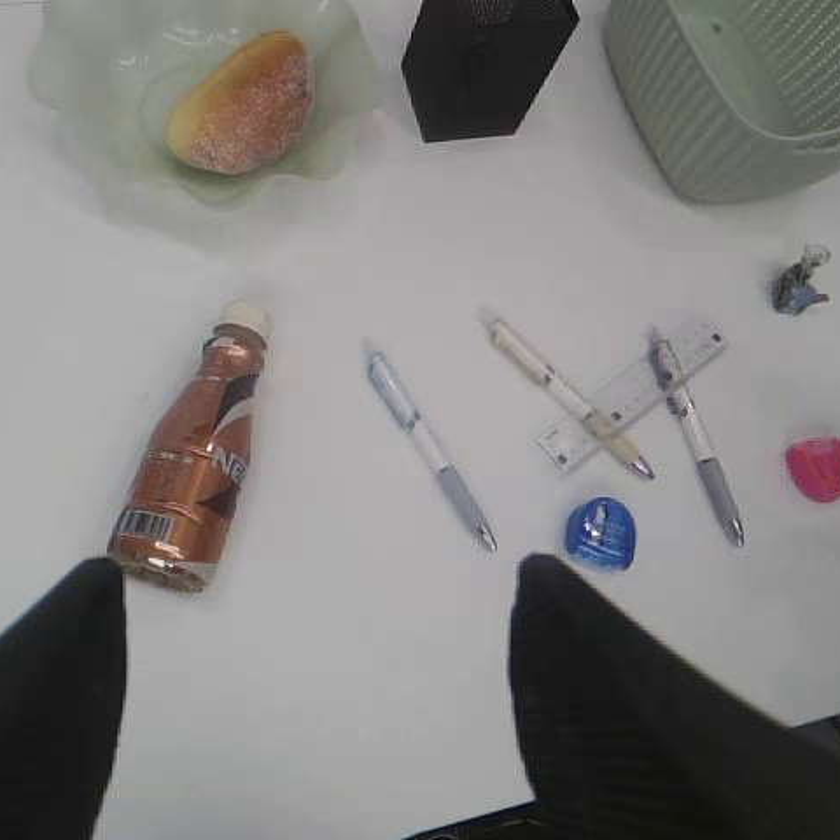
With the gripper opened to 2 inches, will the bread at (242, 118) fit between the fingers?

Nope.

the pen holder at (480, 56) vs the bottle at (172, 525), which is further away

I'd go with the pen holder.

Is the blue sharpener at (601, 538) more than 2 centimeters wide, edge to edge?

Yep.

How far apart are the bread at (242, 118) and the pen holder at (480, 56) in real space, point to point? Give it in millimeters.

Best guess: 155 millimeters.

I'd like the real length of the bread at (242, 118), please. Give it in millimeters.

around 106 millimeters

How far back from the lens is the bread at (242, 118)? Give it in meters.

It's roughly 0.535 meters from the lens.

